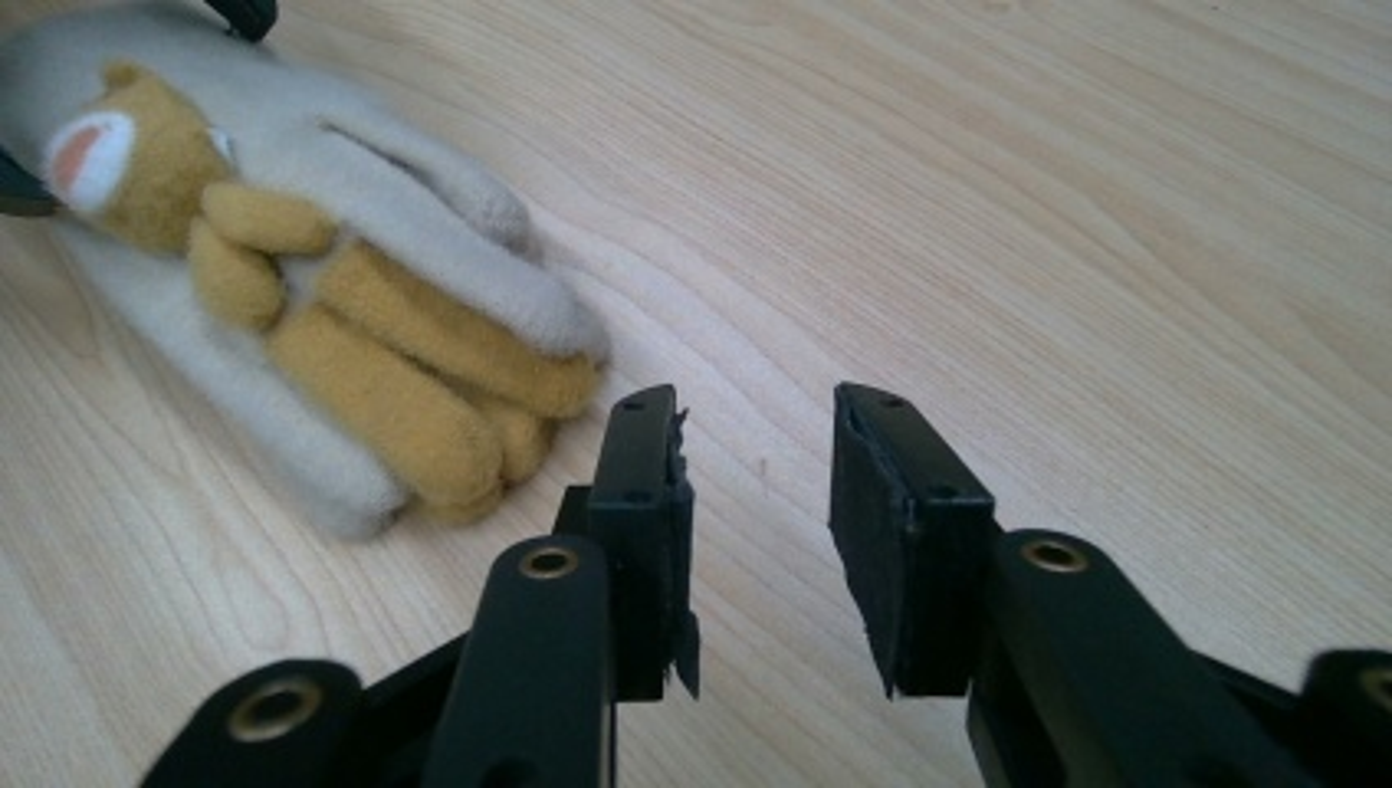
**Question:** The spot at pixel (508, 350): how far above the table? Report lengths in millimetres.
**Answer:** 20 millimeters

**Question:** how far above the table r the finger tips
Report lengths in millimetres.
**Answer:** 62 millimeters

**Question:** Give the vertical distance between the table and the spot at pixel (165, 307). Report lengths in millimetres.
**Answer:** 22 millimeters

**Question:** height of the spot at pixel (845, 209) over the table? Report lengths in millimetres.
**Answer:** 0 millimeters

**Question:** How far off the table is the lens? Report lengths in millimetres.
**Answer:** 164 millimeters

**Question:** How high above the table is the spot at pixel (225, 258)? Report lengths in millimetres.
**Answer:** 38 millimeters

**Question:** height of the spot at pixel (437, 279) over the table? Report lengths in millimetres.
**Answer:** 33 millimeters

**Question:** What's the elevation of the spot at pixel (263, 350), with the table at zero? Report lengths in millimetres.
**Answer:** 21 millimeters

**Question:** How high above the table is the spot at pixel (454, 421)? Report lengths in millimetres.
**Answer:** 20 millimeters

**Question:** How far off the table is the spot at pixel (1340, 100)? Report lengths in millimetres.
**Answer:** 0 millimeters

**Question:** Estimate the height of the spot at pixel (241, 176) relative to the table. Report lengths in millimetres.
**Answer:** 41 millimeters

